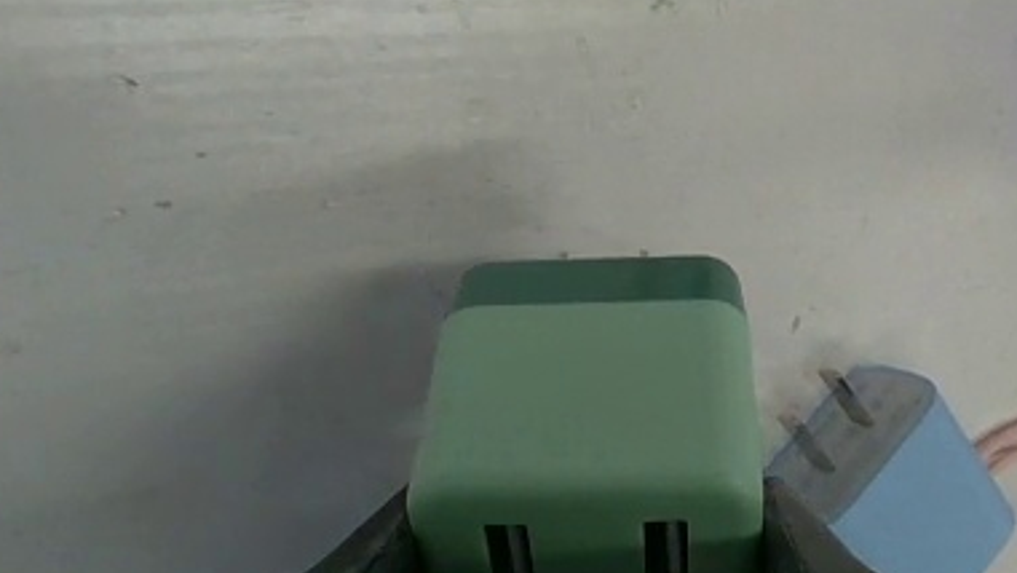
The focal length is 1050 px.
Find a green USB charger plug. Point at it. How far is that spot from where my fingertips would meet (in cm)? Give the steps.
Where the fingertips would meet: pixel (604, 492), depth ≈ 14.8 cm
Green USB charger plug: pixel (587, 469), depth ≈ 12.0 cm
Ahead = object depth - fingertip depth = 12.0 - 14.8 = -2.8 cm
Right of the fingertips ≈ 0.0 cm
Down from the fingertips ≈ -0.7 cm
Distance = sqrt(ahead^2 + right^2 + down^2) = sqrt((-2.8)^2 + 0.0^2 + (-0.7)^2) = 2.9 cm
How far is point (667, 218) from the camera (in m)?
0.197
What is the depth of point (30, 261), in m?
0.144
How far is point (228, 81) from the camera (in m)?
0.153
